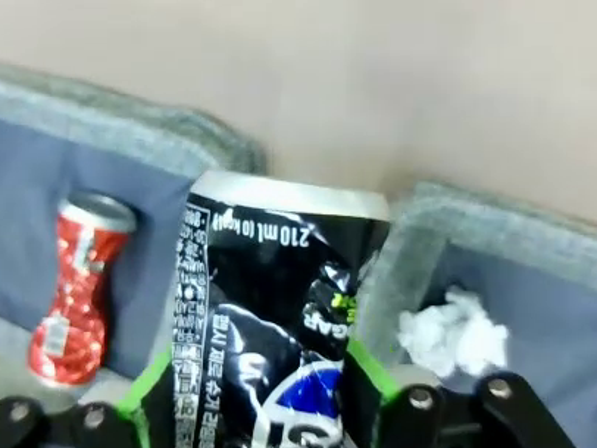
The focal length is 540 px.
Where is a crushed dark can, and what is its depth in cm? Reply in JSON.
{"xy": [275, 254], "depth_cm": 10.6}
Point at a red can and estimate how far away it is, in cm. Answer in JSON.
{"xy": [96, 225], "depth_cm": 30.8}
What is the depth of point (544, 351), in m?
0.30
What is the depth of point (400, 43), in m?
0.30
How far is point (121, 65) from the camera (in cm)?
34.1
